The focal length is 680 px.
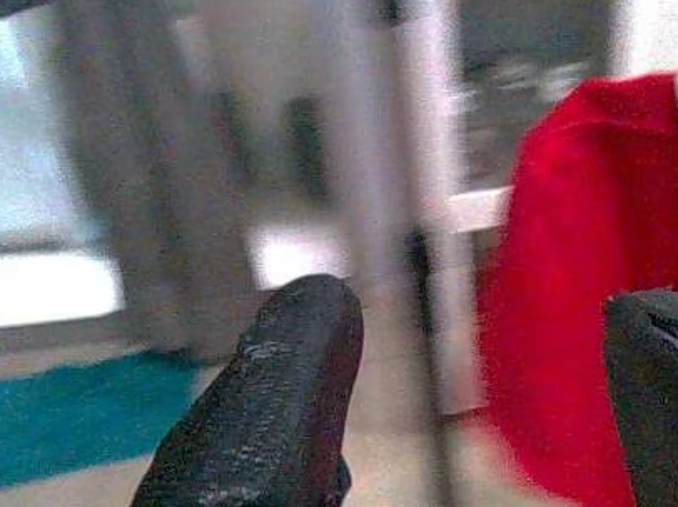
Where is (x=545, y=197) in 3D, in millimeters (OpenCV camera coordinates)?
(98, -27, 314)

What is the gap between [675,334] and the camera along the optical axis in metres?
0.076

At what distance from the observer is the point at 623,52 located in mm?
859

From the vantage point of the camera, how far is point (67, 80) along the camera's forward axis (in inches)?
40.26

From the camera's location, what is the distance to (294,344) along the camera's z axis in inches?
3.14

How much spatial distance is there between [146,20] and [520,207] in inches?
31.80

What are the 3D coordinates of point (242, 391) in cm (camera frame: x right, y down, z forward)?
(-1.0, 1.4, 7.3)

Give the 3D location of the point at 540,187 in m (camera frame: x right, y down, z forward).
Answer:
(0.096, -0.031, 0.314)

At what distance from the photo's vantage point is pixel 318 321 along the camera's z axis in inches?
3.35

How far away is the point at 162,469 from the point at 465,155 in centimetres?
89.2

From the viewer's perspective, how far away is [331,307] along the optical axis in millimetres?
89

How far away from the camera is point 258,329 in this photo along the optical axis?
84mm

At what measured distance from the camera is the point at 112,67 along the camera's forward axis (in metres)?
1.015

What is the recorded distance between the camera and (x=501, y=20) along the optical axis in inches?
33.26

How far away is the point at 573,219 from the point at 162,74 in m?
0.825
